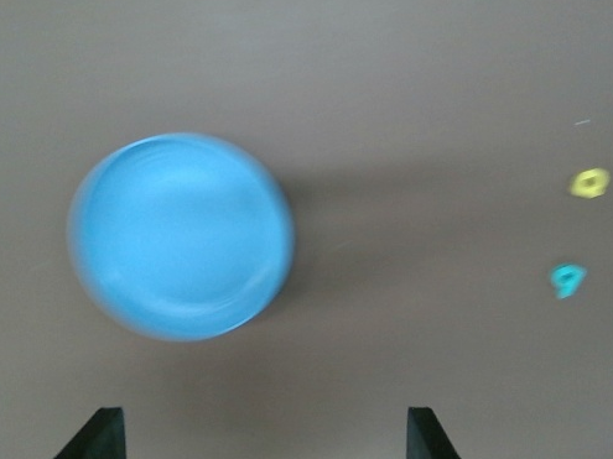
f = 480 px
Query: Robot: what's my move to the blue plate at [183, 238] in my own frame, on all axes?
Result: Left: 10cm, then up: 3cm, then forward: 30cm
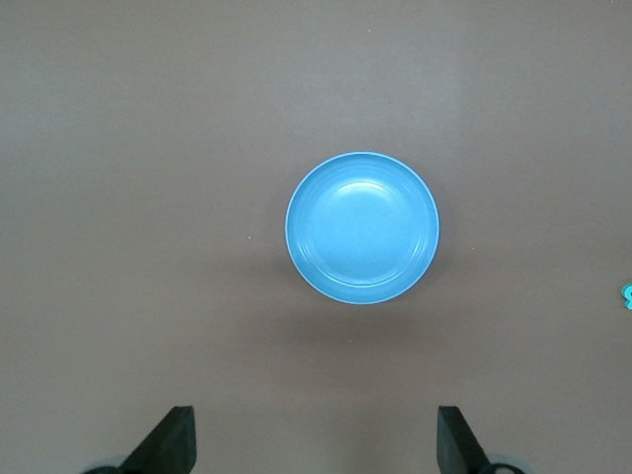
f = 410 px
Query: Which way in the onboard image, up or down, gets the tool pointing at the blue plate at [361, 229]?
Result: Up
